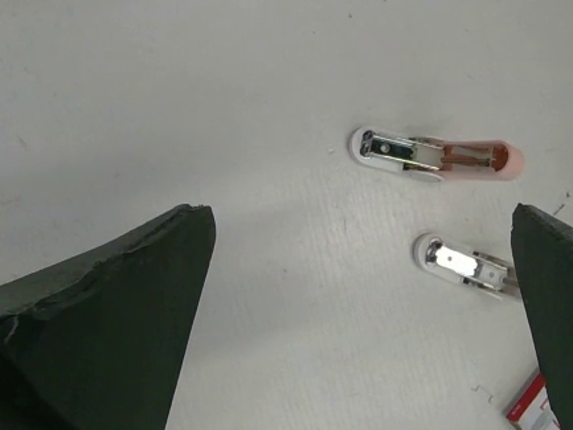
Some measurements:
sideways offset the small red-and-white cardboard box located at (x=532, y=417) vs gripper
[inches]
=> 4.6 in right
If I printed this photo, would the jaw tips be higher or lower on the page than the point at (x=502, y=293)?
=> higher
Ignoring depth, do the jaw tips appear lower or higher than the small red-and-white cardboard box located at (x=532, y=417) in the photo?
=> higher
